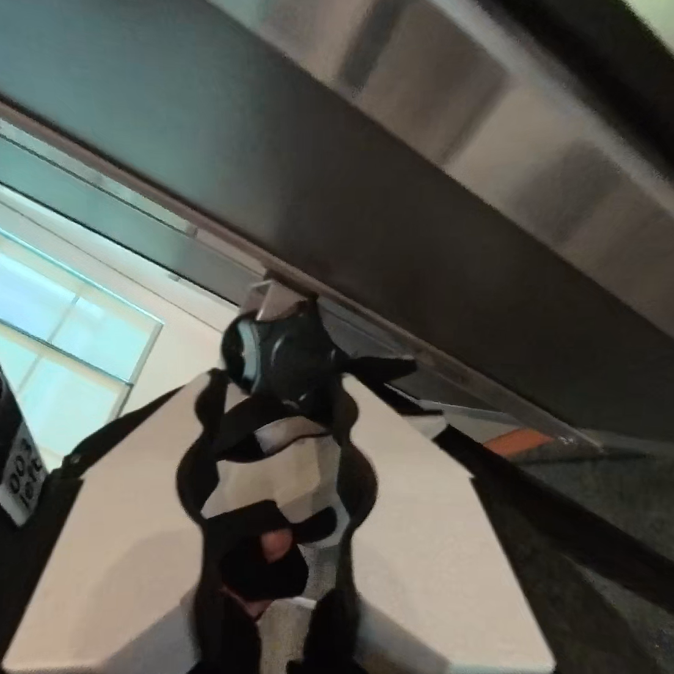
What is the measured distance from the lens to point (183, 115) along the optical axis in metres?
0.10

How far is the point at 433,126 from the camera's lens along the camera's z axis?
7.4 centimetres

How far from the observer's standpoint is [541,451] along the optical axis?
1.31m

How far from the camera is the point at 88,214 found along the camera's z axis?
0.20 meters

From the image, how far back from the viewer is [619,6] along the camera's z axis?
0.06 meters

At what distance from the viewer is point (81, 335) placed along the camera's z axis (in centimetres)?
380.8

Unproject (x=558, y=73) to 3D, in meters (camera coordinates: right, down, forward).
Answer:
(0.023, -0.026, 0.062)

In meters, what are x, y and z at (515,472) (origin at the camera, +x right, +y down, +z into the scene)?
(0.073, 0.060, 0.206)

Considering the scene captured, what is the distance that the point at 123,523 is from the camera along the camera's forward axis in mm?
75

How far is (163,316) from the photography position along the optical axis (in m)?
4.31

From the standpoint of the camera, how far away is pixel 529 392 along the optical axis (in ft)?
0.64

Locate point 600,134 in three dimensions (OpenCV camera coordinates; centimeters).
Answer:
(2.9, -2.1, 6.6)
